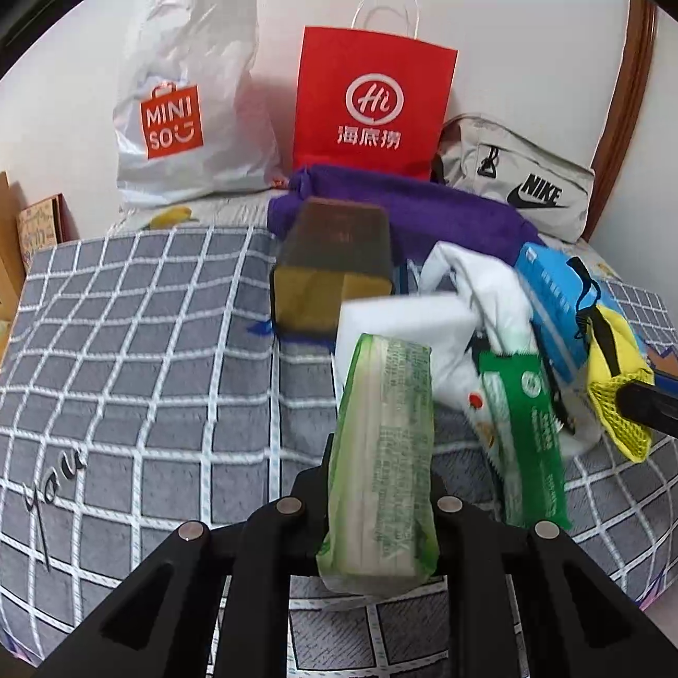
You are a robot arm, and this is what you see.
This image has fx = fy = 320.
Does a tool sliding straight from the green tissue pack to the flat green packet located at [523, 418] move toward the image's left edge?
no
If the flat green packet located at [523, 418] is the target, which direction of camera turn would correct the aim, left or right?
right
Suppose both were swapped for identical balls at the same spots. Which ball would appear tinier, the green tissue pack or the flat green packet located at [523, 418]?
the flat green packet
